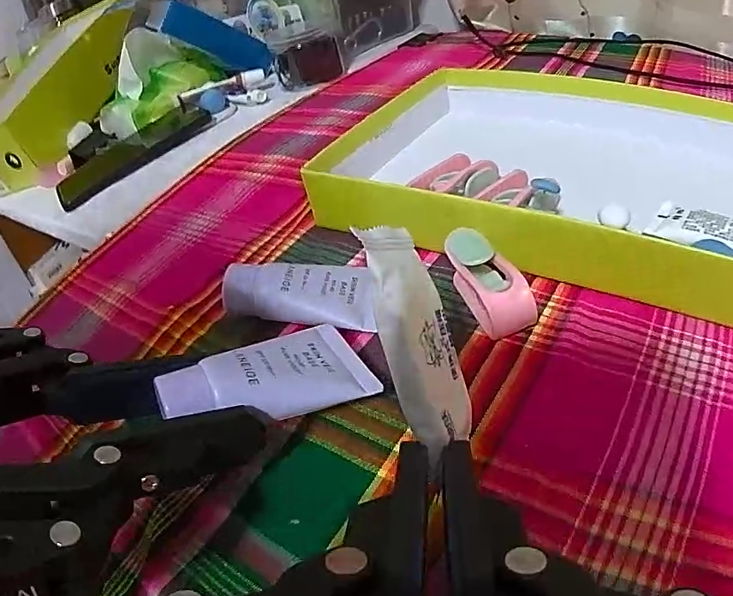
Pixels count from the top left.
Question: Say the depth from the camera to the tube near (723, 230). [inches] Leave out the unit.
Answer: 7.2

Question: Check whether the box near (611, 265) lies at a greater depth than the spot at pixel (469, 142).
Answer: no

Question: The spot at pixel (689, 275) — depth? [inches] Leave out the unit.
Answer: 6.5

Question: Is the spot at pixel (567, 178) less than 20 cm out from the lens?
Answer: no

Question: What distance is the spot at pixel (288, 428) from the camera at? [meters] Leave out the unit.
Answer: 0.185

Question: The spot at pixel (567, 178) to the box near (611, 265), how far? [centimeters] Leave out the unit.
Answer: 9.4

